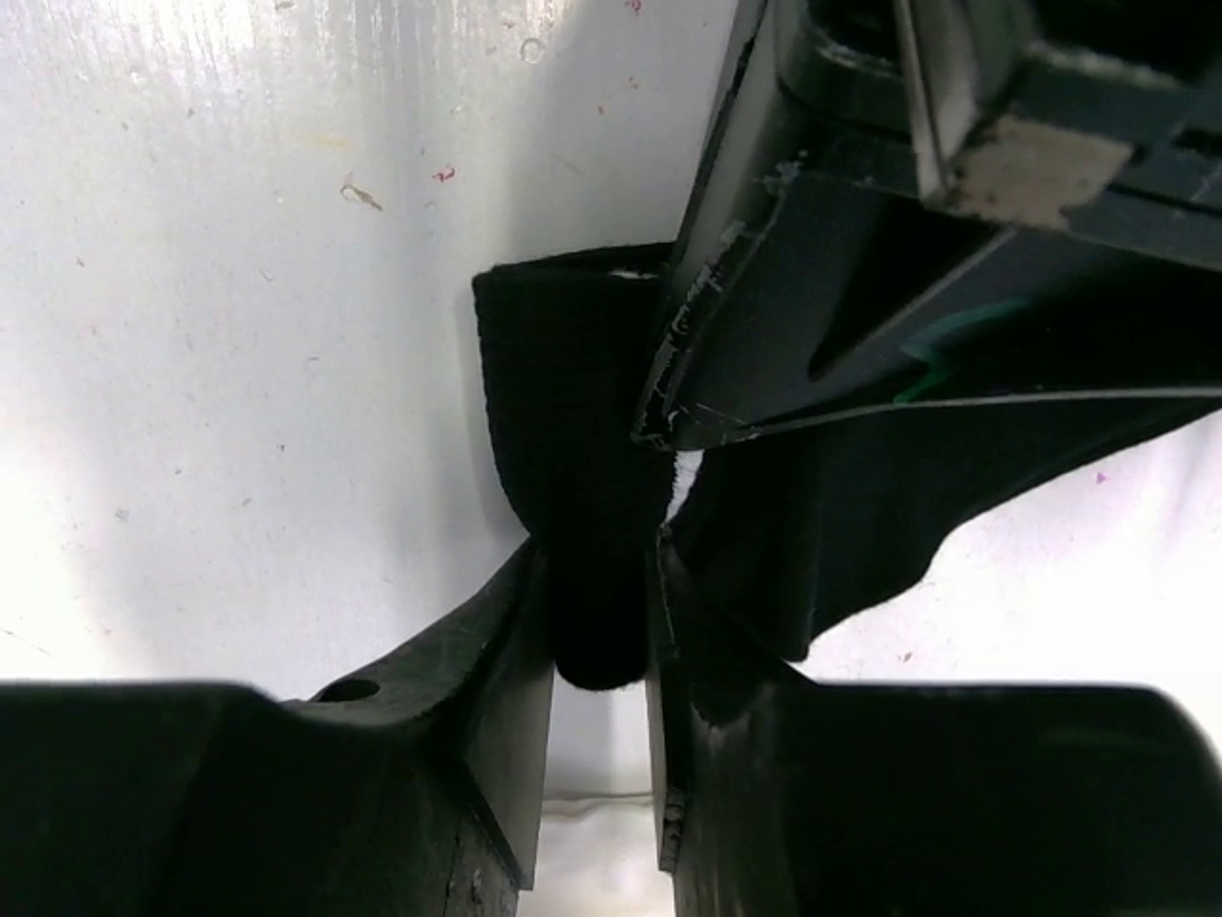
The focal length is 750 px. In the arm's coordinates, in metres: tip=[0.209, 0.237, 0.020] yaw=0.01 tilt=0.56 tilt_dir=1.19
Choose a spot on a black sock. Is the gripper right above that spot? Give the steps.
Black sock: pixel (575, 480)
Going straight down, the gripper lands at: (599, 548)
Gap right in the image ≈ -0.006 m
Gap up in the image ≈ 0.019 m
Image right, in the arm's axes = (cos(yaw), sin(yaw)) = (cos(0.01), sin(0.01)) = (1.000, 0.010)
Image up, in the arm's axes = (-sin(yaw), cos(yaw)) = (-0.010, 1.000)
Move = gap right * image right + gap up * image up = -0.006 * (1.000, 0.010) + 0.019 * (-0.010, 1.000) = (-0.006, 0.019) m
Goal = tip + move = (0.209, 0.237) + (-0.006, 0.019) = (0.203, 0.256) m
Length of the move = sqrt((-0.006)^2 + 0.019^2) = 0.01992 m
Lined up (within 0.02 m)? 0.01992 < 0.02, so yes
